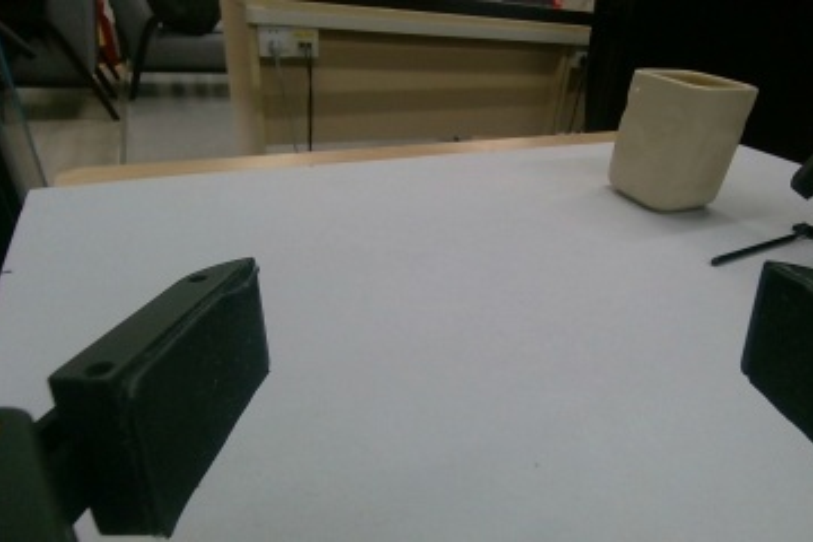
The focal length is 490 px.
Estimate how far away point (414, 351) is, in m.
0.245
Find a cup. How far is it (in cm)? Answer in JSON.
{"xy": [687, 107], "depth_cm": 38.5}
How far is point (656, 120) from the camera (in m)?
0.408
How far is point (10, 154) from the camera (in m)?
1.199
